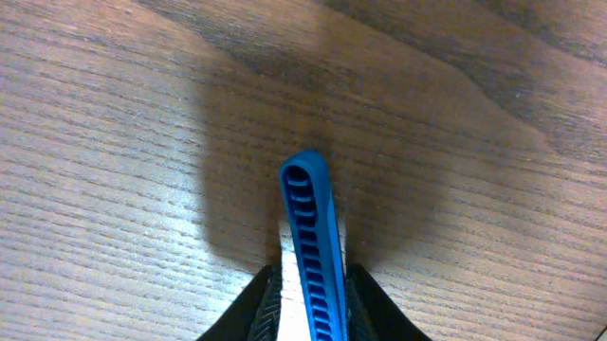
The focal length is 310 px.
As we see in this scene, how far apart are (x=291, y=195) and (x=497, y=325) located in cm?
9.1

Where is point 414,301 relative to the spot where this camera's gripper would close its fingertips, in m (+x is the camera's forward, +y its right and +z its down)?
(0.008, 0.038, 0.010)

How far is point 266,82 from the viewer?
3.13 inches

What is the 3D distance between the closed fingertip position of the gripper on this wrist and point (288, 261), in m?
0.007

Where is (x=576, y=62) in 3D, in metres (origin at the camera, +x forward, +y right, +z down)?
(0.080, 0.071, -0.028)

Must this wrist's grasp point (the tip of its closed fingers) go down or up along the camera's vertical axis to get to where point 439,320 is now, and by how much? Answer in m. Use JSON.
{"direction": "down", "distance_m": 0.018}

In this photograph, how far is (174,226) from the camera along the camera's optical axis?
92mm

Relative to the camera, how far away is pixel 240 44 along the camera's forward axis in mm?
77

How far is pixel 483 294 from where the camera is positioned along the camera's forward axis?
0.10 metres

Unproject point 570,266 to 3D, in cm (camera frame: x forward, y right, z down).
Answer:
(10.0, 8.7, 3.1)

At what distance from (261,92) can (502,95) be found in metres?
0.06

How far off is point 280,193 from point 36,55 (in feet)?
0.23

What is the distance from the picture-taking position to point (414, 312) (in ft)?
0.34

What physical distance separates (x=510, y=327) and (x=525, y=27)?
0.322 ft

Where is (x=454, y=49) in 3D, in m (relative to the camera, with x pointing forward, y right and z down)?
(0.078, 0.038, -0.031)

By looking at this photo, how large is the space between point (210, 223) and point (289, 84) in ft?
0.15

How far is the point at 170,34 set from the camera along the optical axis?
0.07m

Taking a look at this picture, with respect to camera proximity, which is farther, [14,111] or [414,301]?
[414,301]

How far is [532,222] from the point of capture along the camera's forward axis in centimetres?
9.5

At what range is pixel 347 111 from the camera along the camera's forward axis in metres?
0.08

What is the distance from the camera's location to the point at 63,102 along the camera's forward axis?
0.08 m

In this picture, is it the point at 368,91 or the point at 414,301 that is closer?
the point at 368,91

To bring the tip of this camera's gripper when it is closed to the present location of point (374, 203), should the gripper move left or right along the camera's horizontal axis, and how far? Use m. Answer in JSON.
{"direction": "right", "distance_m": 0.021}

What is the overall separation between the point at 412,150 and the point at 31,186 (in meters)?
0.11
